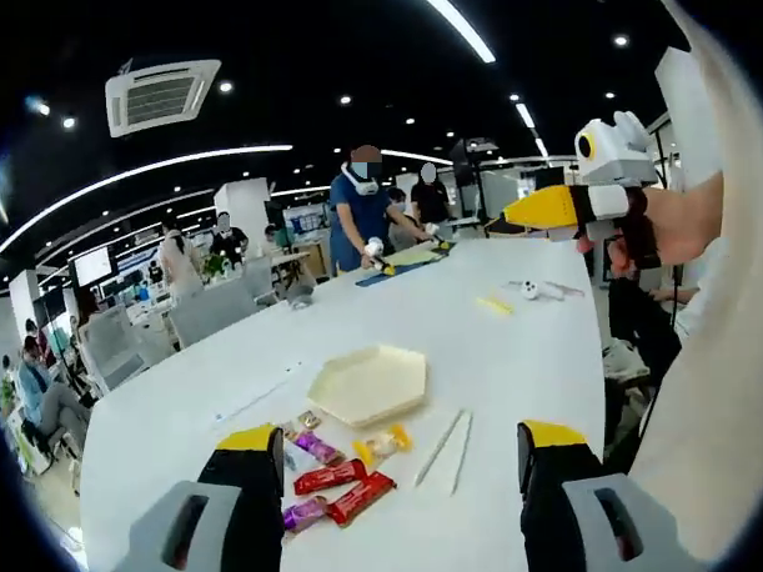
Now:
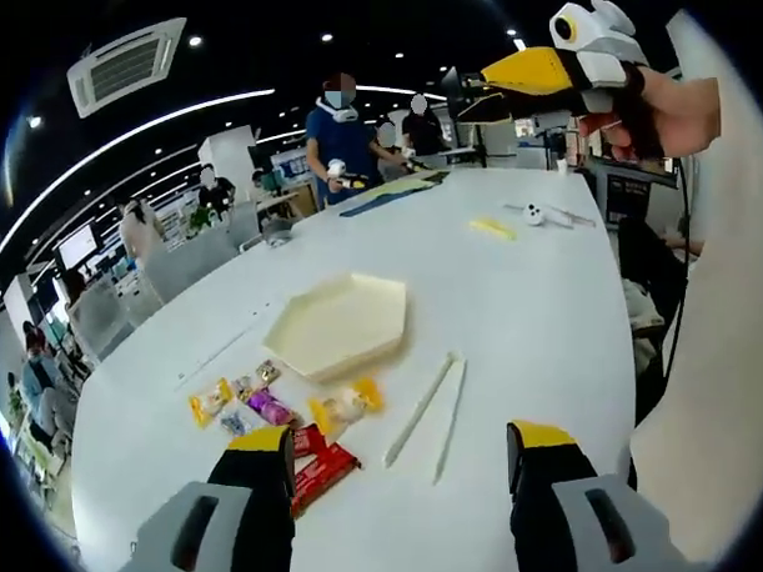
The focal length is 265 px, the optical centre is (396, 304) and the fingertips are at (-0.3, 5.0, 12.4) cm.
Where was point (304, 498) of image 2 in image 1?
[352, 511]
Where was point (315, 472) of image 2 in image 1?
[361, 492]
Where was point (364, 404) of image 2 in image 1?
[396, 443]
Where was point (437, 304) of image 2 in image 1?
[450, 370]
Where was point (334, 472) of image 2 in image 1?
[376, 491]
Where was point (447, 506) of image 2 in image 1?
[461, 512]
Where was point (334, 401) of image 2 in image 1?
[373, 442]
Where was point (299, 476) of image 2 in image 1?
[348, 495]
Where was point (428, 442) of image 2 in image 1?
[446, 469]
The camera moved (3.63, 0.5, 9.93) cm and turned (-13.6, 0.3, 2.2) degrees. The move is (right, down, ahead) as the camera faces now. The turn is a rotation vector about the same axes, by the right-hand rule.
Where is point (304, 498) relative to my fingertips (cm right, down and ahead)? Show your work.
Match in image 1: (352, 511)
Lens distortion: too large to triangulate
Estimated depth: about 16.8 cm
Right of the camera: about -7.7 cm
Down from the camera: about 16.2 cm
Offset = (right, down, depth) - fingertips = (-7.7, 16.2, 16.8) - (-0.3, 5.0, 12.4) = (-7.4, 11.2, 4.4) cm
Between the fingers? no
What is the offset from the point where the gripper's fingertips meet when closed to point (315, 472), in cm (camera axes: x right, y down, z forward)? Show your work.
Match in image 1: (361, 492)
Lens distortion: too large to triangulate
Estimated depth: about 18.7 cm
Right of the camera: about -7.0 cm
Down from the camera: about 14.4 cm
Offset = (right, down, depth) - fingertips = (-7.0, 14.4, 18.7) - (-0.3, 5.0, 12.4) = (-6.7, 9.4, 6.3) cm
Between the fingers? no
